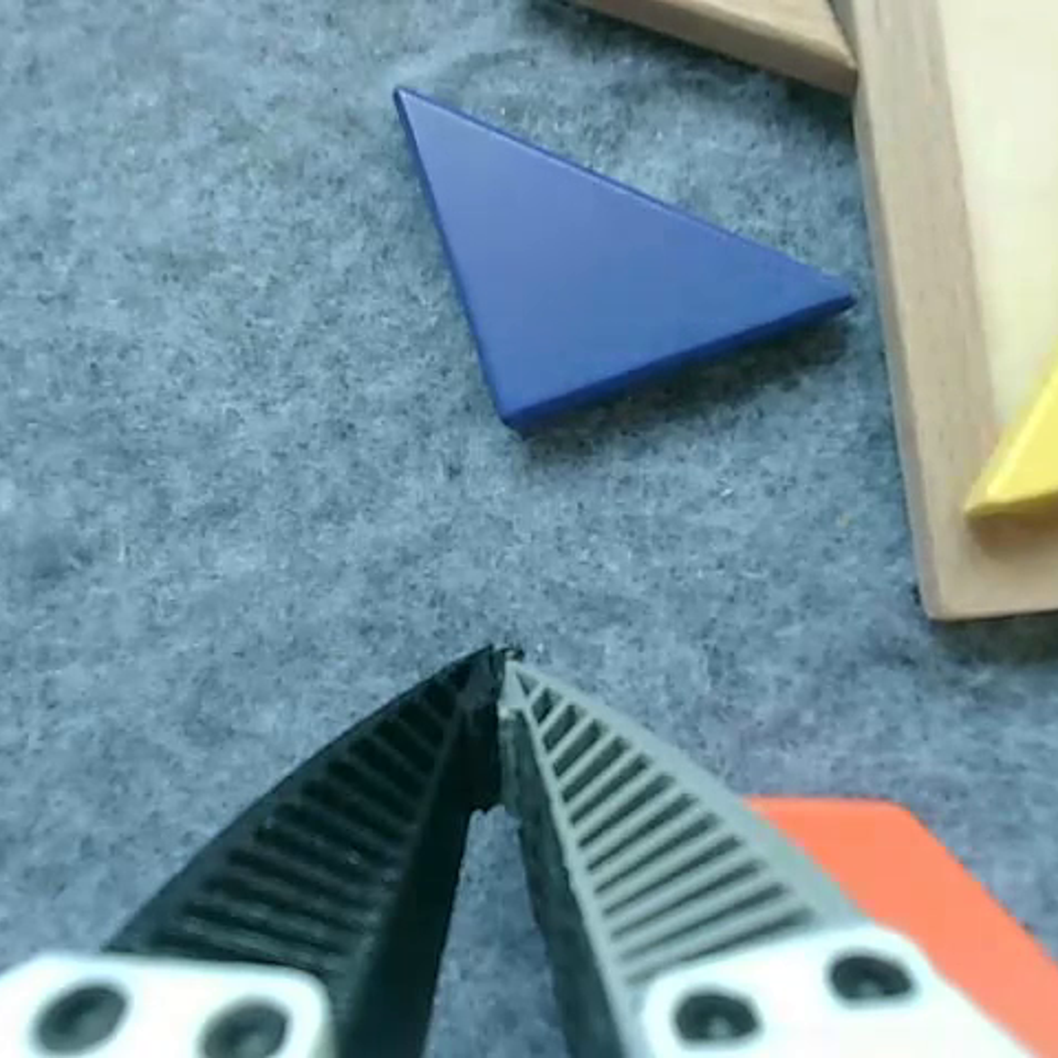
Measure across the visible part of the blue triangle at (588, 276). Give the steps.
Physical size ≈ 3.2 cm
Edges: (522, 426), (628, 188)
Size in pixels = √((628 − 522)² + (426 − 188)²) = 261 px
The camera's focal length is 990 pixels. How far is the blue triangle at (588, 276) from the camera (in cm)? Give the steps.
Depth = focal length × physical size / size in pixels = 990 × 3.2 / 261 = 12.1 cm
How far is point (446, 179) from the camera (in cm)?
12.7
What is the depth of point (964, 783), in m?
0.125
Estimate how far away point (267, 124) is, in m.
0.141
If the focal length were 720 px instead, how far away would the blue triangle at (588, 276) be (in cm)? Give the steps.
Depth = focal length × physical size / size in pixels = 720 × 3.2 / 261 = 8.8 cm
